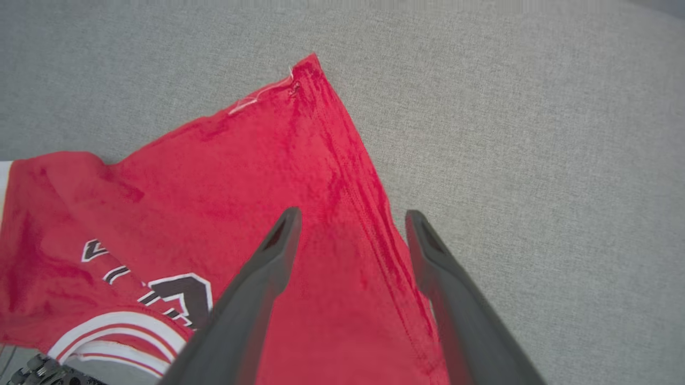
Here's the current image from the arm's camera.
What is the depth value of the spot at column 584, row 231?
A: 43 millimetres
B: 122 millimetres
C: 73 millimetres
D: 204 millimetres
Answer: D
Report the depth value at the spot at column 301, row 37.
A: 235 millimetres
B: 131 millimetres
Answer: A
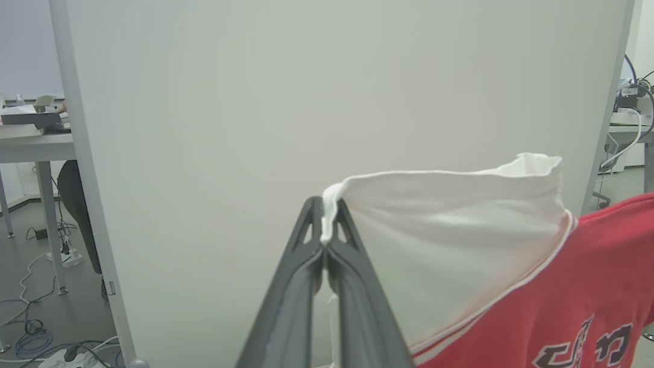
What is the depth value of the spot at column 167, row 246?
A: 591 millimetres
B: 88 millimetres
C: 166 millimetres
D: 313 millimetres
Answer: A
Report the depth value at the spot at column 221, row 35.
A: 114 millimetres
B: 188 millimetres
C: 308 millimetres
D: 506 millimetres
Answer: D
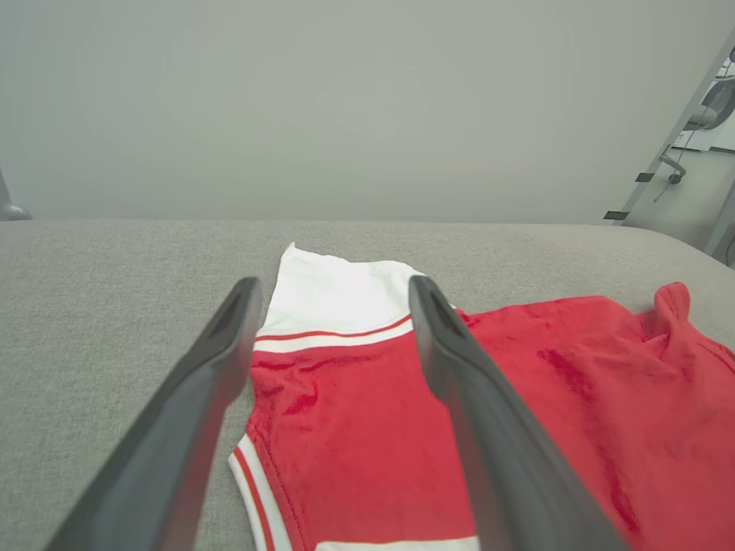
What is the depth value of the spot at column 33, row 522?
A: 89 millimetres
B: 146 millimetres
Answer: B
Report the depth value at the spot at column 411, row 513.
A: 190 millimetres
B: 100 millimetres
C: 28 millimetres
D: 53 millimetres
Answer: A
